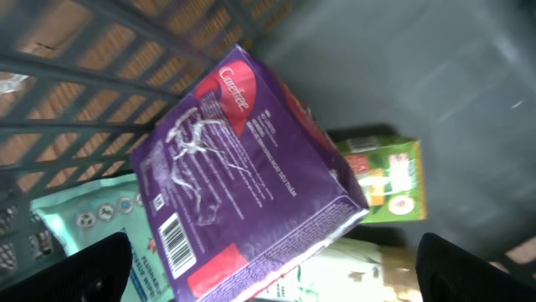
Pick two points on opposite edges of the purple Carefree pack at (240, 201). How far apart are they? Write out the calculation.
Physical size ~ 12.5 cm
Edges: (174, 107), (288, 270)
Size in pixels = sqrt((288 - 174)**2 + (270 - 107)**2) = 199 px
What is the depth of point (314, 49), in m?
0.210
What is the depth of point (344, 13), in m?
0.201
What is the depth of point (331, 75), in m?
0.211
